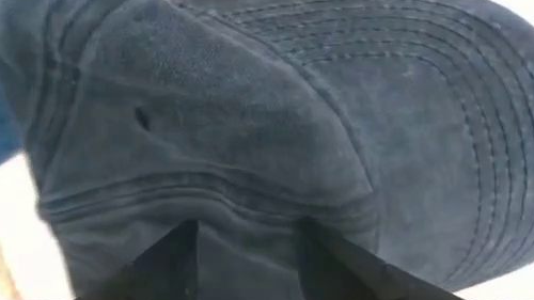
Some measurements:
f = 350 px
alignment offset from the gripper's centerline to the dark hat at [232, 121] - left by 0.6 cm / up by 3.4 cm
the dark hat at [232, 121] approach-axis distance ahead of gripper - 0.9 cm
